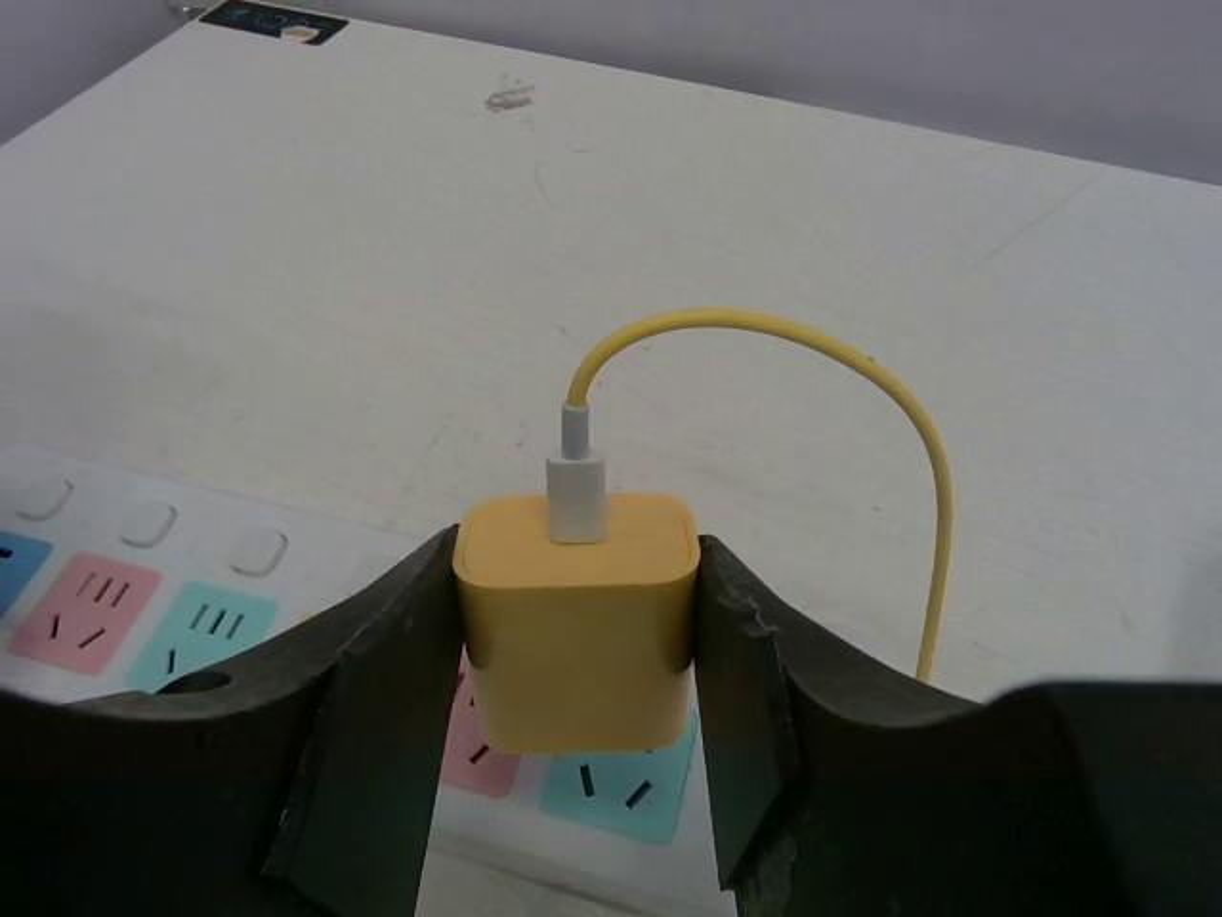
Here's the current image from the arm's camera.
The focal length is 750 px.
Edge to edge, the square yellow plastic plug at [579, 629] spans 3.9 centimeters.
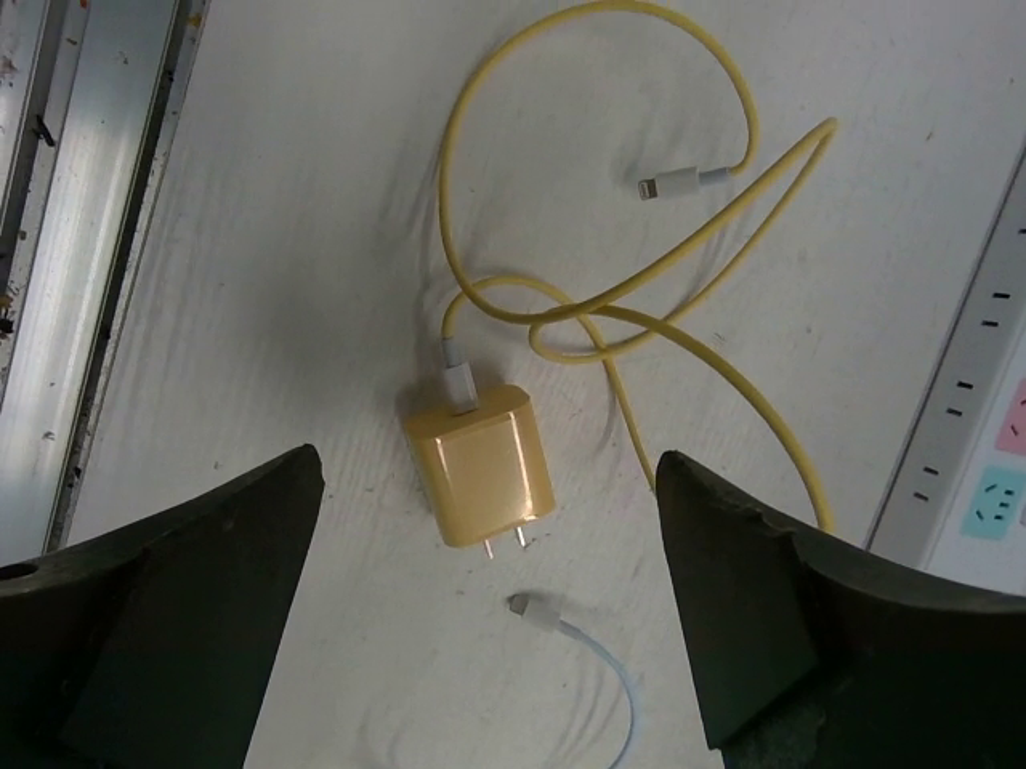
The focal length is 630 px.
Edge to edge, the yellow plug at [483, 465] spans 4.0 centimeters.
